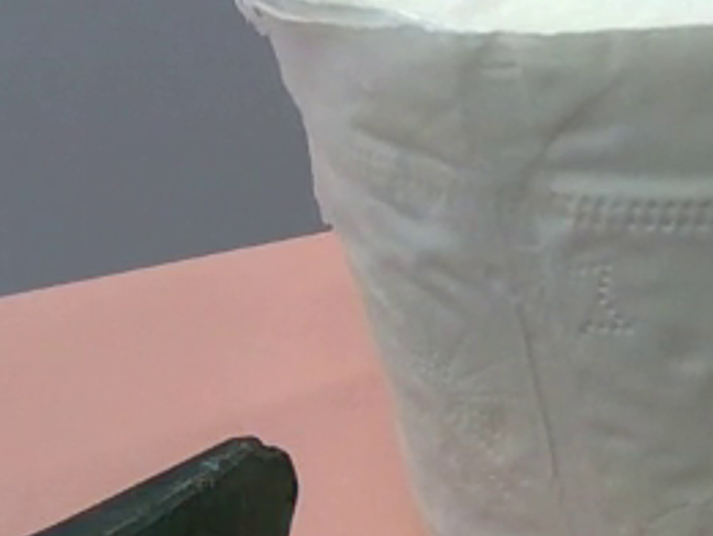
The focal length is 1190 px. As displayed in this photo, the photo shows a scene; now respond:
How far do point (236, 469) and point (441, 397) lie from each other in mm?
25

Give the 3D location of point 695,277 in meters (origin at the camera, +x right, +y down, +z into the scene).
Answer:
(0.033, 0.001, 0.114)

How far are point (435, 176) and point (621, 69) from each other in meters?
0.025

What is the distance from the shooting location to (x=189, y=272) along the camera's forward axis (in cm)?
29.2

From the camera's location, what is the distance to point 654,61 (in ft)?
0.338

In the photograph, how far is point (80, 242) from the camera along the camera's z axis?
0.504m

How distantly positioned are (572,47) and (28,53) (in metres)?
0.392

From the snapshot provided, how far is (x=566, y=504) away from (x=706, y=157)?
5.3 centimetres

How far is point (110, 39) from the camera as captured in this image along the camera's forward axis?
1.547 feet

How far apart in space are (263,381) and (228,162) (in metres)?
0.259

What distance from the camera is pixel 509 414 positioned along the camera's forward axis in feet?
0.451

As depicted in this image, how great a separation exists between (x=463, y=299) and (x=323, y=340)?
4.97 inches

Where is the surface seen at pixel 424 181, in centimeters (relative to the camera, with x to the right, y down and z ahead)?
(0.7, -0.9, 12.4)

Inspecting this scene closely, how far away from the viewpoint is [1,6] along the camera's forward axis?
0.464m

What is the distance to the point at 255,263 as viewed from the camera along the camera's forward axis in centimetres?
28.7

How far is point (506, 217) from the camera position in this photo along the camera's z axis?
120 mm

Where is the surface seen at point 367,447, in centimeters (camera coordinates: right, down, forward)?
(0.3, 3.3, 22.3)

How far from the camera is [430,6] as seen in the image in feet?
0.380
